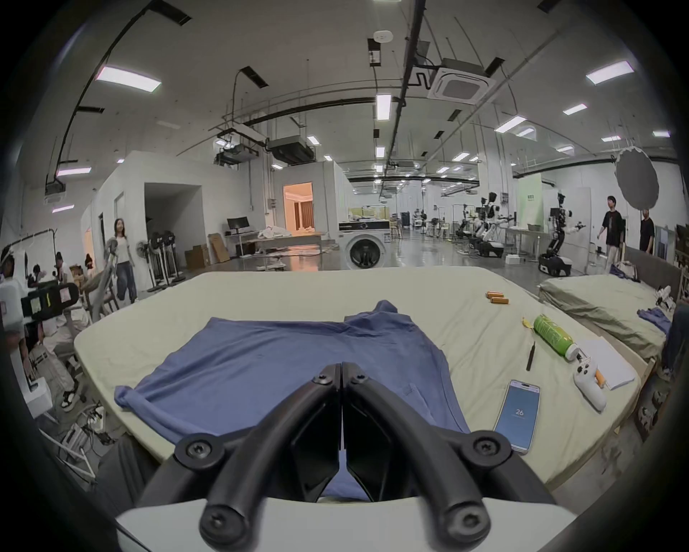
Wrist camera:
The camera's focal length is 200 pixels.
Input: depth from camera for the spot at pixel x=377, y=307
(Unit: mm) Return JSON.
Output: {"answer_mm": 620}
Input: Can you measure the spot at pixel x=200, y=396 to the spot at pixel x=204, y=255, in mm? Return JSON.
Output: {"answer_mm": 5856}
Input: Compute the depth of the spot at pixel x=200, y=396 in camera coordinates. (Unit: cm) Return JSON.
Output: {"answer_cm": 29.5}
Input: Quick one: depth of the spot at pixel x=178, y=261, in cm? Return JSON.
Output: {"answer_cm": 515.2}
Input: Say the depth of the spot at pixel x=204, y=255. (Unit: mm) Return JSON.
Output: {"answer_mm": 4816}
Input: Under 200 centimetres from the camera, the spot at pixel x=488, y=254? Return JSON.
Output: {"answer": false}
